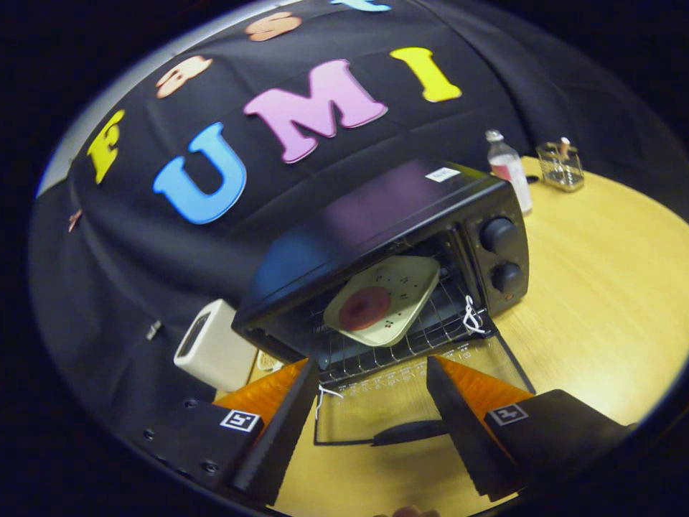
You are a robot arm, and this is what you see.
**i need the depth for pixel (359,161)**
64.9 cm.

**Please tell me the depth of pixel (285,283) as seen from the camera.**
23.4 cm.

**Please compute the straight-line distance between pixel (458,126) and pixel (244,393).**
88.0 cm.

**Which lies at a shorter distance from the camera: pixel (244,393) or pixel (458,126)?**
Pixel (244,393).

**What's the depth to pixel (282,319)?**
28.7 cm.

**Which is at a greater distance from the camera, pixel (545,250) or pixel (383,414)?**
Pixel (545,250).

